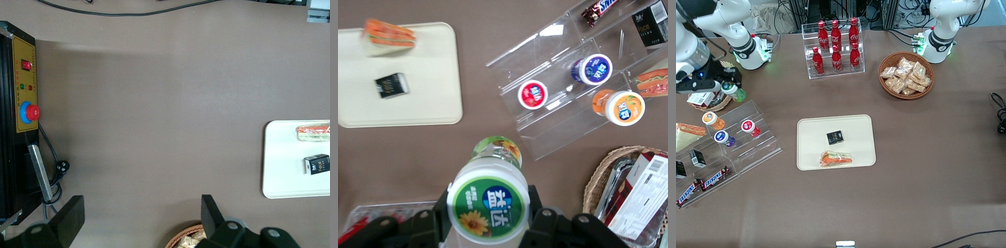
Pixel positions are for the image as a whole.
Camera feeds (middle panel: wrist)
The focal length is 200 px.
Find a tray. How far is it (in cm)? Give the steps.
Position in the image: (430, 68)
Edges: (397, 25), (400, 125)
Span in the image = √((400 − 397)² + (125 − 25)²) = 100 px
Physical span ≈ 26.7 cm
Depth = focal length × physical span / span in the image = 200 × 26.7 / 100 = 53.4 cm
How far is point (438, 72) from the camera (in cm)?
54.1
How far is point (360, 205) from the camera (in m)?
0.65
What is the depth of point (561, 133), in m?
0.56
